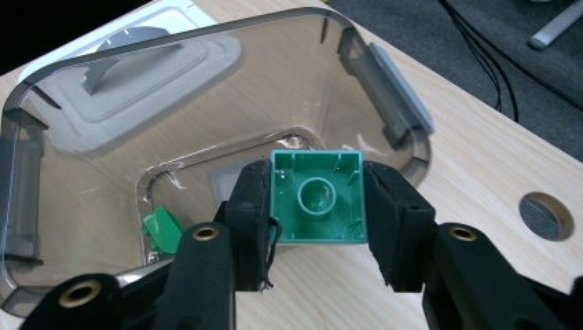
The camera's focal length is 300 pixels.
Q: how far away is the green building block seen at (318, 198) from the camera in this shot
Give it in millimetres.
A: 99 millimetres or so.
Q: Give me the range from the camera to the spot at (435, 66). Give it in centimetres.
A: About 124 centimetres from the camera.
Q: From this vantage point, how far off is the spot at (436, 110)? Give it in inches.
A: Roughly 14 inches from the viewpoint.
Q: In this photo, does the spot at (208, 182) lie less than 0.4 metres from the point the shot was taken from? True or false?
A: true
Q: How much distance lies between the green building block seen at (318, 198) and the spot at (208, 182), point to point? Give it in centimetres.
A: About 22 centimetres apart.
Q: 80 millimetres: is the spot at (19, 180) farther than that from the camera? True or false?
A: true
